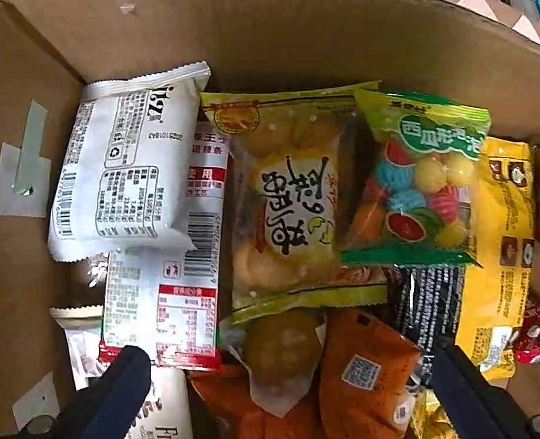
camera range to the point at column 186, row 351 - 6.2 inches
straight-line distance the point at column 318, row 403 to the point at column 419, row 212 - 4.4 inches
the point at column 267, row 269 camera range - 6.9 inches
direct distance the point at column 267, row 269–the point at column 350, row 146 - 2.8 inches
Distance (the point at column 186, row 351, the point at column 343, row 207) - 3.9 inches
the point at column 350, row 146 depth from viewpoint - 6.6 inches
